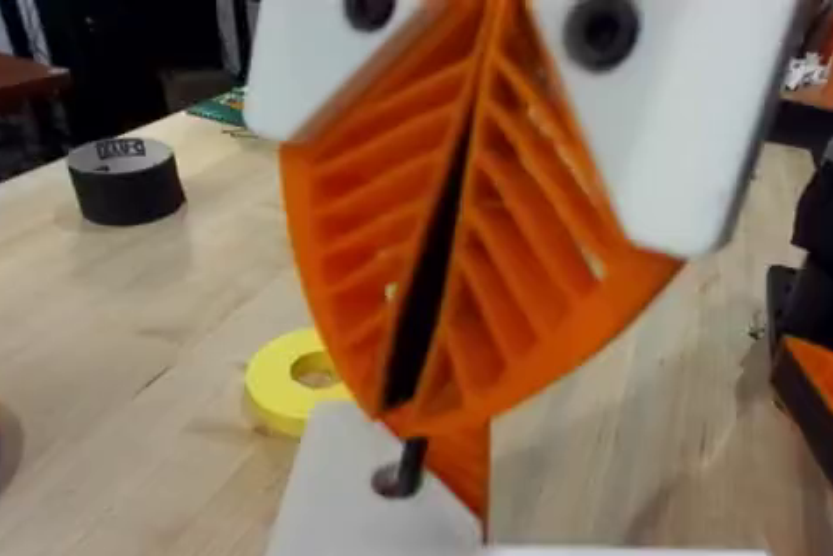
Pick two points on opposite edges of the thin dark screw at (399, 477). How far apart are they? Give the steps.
Physical size ≈ 1.2 cm
Edges: (381, 495), (426, 451)
Size in the image = √((426 - 381)² + (495 - 451)²) = 63 px
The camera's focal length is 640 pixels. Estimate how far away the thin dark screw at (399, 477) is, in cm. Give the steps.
Depth = focal length · physical size / size in the image = 640 · 1.2 / 63 = 12.2 cm
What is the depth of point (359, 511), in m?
0.12
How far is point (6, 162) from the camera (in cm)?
257.4
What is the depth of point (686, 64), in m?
0.08
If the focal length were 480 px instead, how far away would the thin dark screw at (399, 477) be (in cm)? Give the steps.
Depth = focal length · physical size / size in the image = 480 · 1.2 / 63 = 9.1 cm
